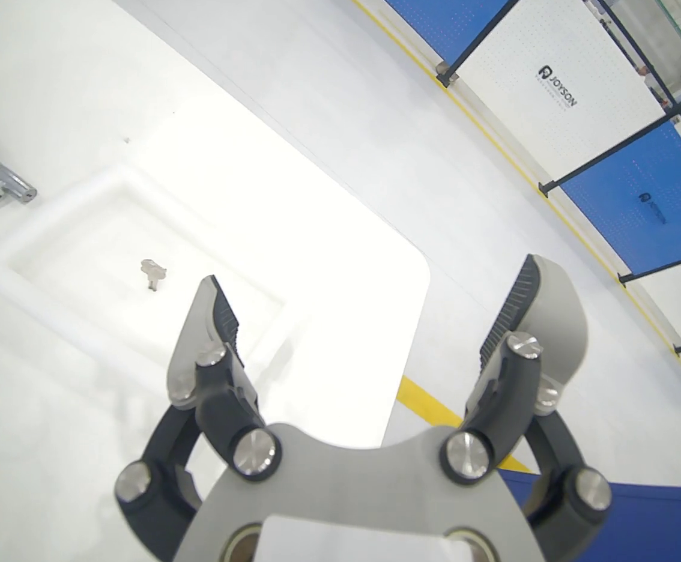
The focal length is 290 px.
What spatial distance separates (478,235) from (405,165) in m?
0.692

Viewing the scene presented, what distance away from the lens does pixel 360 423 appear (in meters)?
0.379

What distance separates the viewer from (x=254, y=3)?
1.546m

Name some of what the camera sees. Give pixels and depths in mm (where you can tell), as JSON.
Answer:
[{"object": "shallow white tray", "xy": [48, 219]}, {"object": "lock", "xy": [0, 186]}, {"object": "key", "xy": [151, 272], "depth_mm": 298}, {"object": "white table", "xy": [336, 237], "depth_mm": 466}]

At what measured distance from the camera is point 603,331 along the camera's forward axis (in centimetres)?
229.0

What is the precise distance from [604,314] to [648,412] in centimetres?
92.1

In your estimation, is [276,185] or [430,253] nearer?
[276,185]

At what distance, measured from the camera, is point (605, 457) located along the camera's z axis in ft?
5.815

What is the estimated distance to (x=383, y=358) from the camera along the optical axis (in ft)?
1.408

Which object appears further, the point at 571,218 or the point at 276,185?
the point at 571,218

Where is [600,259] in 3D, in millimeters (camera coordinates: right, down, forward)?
(2770, -215, 2793)

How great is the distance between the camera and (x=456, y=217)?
72.03 inches

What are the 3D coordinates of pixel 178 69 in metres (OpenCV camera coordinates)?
(-0.253, -0.329, 0.419)

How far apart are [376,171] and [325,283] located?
1.352 metres

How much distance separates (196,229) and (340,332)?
22.8cm

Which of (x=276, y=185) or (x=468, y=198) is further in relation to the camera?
(x=468, y=198)

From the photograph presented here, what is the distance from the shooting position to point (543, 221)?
8.104 feet

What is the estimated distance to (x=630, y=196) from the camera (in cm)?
220.4
